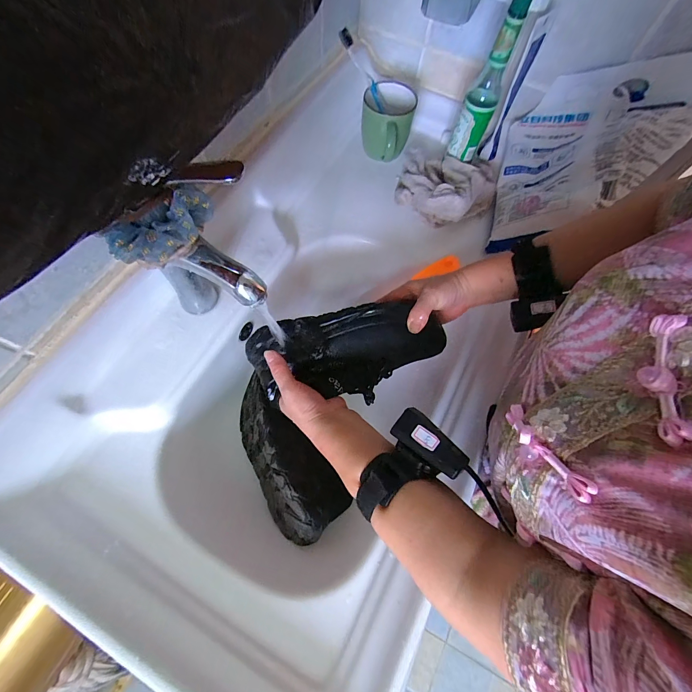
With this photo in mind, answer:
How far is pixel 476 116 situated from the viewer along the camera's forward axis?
0.49 meters

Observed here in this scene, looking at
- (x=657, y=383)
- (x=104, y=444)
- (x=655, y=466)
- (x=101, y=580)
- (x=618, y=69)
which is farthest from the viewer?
(x=618, y=69)

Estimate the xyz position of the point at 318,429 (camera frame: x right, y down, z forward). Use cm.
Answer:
(-2.9, 8.7, 34.6)

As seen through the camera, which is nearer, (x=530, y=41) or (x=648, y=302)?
(x=648, y=302)

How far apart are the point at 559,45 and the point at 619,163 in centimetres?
21.6

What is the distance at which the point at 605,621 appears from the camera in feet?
0.49

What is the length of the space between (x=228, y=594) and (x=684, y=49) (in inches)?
34.31

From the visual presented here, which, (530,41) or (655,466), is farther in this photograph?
(530,41)

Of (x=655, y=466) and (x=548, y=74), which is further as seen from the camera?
(x=548, y=74)

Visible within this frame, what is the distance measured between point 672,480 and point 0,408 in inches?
20.73

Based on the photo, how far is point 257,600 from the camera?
34.3 cm

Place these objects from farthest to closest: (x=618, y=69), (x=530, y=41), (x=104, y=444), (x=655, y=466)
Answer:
1. (x=618, y=69)
2. (x=530, y=41)
3. (x=104, y=444)
4. (x=655, y=466)

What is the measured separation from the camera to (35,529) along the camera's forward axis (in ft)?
1.08

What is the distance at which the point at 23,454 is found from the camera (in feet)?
1.12

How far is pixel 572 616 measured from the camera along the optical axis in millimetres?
156

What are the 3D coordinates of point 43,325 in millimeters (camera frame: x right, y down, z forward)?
(-310, -21, 334)

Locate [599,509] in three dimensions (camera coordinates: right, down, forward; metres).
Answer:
(0.119, 0.077, 0.159)

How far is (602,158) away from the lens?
46.2 cm

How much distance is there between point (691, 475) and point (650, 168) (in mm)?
518

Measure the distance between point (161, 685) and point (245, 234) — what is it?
0.51 metres

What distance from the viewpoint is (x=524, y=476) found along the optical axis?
19.9cm

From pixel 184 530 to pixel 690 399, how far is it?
0.45 metres

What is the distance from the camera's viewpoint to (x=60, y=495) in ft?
1.16
